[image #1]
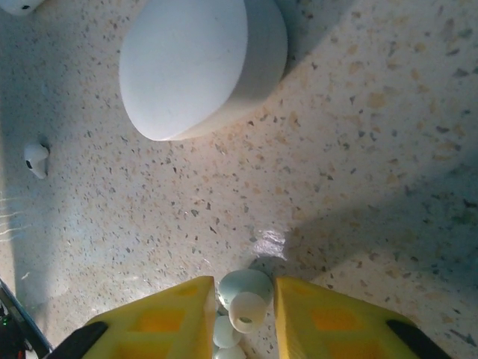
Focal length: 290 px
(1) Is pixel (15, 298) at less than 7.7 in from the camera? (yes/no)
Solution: No
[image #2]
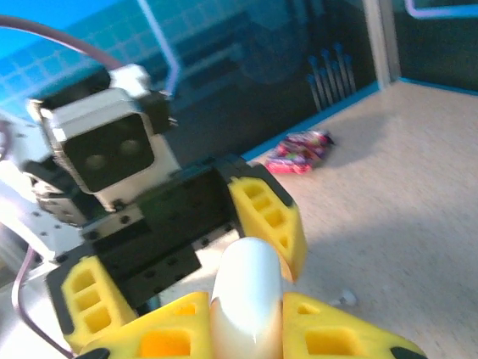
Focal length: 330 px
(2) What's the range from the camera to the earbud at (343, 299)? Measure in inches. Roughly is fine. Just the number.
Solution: 15
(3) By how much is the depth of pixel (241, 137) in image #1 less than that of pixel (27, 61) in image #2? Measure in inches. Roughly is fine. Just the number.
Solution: 21
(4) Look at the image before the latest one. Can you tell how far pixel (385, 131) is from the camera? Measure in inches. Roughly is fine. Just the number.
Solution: 3
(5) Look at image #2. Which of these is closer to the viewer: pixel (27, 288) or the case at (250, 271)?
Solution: case at (250, 271)
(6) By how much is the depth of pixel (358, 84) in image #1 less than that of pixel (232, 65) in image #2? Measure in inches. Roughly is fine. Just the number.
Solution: 27
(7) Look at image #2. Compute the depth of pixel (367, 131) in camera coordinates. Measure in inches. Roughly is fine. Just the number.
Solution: 28
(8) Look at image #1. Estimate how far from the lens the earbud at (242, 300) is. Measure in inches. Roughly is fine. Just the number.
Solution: 4
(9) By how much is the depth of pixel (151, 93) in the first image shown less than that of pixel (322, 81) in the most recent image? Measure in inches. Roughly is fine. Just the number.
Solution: 30
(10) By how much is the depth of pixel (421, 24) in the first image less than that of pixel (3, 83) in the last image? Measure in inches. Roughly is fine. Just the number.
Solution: 22
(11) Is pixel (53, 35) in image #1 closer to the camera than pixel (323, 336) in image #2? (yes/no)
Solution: No
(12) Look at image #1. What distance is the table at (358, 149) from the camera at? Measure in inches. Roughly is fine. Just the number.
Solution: 3
